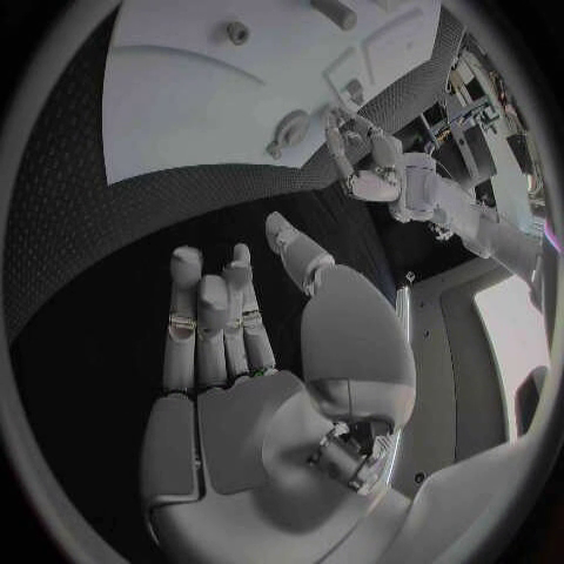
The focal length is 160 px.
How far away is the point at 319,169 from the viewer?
0.468 metres

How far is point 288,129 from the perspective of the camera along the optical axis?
191 mm

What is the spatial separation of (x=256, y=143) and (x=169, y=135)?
13.1 cm

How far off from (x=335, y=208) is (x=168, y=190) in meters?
1.639

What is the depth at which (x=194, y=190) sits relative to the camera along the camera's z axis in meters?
0.208

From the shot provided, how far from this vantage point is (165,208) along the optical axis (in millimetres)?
190

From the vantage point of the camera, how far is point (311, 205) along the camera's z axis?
4.211 feet

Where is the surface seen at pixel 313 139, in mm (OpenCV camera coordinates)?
(73, -236, 272)

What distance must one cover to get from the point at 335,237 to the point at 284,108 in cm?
135.7

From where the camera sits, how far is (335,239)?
1399 mm

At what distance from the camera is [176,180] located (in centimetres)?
16.4

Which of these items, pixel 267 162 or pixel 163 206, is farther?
pixel 267 162

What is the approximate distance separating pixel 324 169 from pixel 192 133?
1.630 feet

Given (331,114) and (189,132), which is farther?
(331,114)

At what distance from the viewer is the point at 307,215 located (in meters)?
1.214

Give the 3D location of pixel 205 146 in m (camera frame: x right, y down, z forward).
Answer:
(-0.086, -0.128, 0.148)

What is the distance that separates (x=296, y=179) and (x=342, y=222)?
4.322ft

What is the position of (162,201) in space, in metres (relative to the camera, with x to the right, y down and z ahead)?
(-0.162, -0.090, 0.175)

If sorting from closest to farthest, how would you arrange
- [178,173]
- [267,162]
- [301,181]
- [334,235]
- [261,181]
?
[178,173]
[267,162]
[261,181]
[301,181]
[334,235]

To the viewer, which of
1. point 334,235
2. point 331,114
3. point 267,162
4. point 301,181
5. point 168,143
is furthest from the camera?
point 334,235

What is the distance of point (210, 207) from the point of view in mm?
284

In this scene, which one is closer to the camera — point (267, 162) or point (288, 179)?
point (267, 162)

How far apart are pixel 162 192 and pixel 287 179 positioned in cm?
32.5
